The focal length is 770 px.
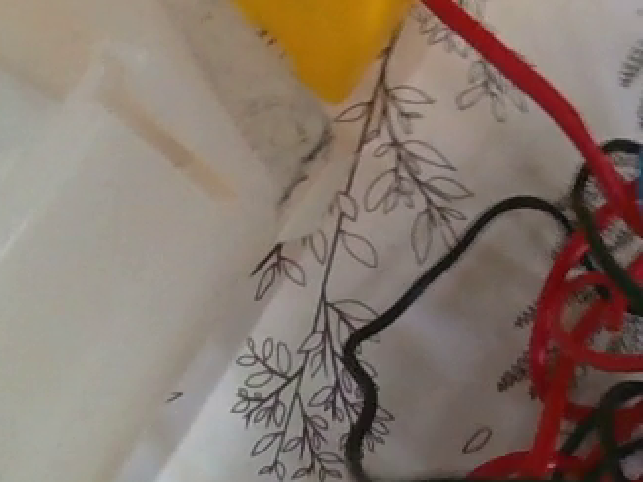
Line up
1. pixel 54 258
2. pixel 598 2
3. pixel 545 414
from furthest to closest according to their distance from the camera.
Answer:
pixel 598 2 > pixel 545 414 > pixel 54 258

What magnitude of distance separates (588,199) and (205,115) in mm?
64

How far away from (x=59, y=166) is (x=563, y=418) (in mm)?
74

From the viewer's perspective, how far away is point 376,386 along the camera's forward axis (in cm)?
11.6

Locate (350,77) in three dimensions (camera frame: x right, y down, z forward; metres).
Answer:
(0.004, -0.020, 0.099)

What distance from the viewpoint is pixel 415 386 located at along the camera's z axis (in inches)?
4.56

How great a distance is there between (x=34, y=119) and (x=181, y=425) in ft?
0.173

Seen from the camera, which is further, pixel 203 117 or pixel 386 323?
pixel 386 323

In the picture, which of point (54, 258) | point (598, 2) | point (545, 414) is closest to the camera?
point (54, 258)

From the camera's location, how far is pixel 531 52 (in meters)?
0.127

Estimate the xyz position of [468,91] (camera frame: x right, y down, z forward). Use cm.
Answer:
(2.4, -2.4, 12.6)

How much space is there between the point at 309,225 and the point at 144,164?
0.041 m

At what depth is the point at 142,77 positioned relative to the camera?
8.0 cm

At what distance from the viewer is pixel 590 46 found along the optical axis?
0.127 meters

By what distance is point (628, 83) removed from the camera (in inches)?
4.92

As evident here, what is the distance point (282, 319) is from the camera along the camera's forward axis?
0.119 m

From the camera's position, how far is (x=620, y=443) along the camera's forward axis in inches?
3.82

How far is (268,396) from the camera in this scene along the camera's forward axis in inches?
4.59

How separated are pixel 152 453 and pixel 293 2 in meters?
0.068

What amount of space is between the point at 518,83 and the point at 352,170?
0.030m

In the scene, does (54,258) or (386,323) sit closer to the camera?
(54,258)

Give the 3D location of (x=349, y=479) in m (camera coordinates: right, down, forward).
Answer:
(0.004, 0.036, 0.113)

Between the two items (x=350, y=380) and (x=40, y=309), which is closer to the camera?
(x=40, y=309)
